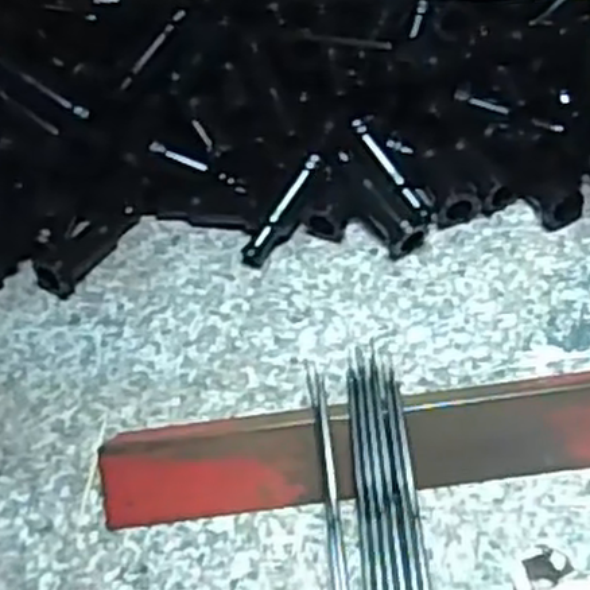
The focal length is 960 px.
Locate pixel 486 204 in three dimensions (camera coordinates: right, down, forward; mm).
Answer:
(105, -50, 517)

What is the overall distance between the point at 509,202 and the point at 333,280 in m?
0.111

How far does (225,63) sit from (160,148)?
2.45 inches

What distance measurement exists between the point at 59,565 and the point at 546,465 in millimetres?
213

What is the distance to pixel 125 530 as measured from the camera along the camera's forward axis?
0.438 m

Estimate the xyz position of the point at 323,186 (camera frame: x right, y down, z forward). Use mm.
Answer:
(16, -61, 543)

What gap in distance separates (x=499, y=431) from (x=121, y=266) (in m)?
0.242

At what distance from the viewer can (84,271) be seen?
551 millimetres

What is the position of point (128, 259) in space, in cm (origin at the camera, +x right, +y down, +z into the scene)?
(-9.2, -2.1, 55.6)

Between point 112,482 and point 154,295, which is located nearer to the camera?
point 112,482

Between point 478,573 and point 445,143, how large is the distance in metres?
0.247

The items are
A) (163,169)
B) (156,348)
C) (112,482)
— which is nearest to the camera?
(112,482)

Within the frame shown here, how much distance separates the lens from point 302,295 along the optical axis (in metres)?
0.514

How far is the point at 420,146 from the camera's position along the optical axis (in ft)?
1.778

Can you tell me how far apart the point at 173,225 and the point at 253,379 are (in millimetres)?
130

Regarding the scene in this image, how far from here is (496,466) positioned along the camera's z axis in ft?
1.368

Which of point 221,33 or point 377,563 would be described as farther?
point 221,33

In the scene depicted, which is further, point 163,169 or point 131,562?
point 163,169

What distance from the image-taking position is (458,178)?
1.713ft

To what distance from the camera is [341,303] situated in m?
0.506

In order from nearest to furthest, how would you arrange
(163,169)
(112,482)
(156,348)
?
(112,482)
(156,348)
(163,169)

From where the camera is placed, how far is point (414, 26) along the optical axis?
1.870 feet

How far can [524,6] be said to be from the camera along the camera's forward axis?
1.789 feet
